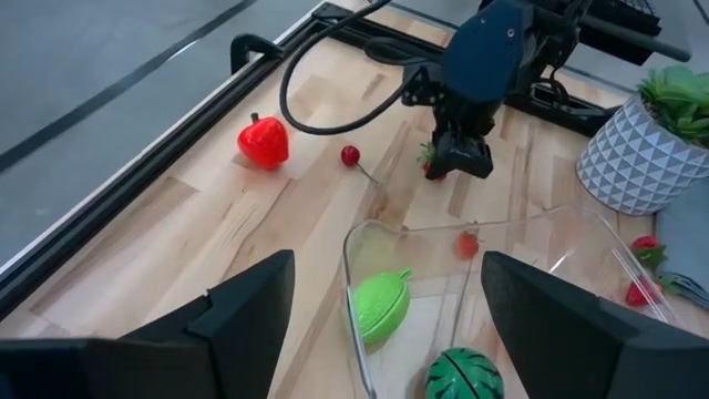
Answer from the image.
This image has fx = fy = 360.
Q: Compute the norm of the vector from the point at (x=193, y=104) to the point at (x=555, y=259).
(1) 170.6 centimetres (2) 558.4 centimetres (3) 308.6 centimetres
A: (1) 170.6 centimetres
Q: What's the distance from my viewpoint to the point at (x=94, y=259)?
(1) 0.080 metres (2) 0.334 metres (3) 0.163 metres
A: (2) 0.334 metres
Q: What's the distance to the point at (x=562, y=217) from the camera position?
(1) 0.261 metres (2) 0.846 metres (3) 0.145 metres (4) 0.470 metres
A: (4) 0.470 metres
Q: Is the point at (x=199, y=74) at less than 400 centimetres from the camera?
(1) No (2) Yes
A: (2) Yes
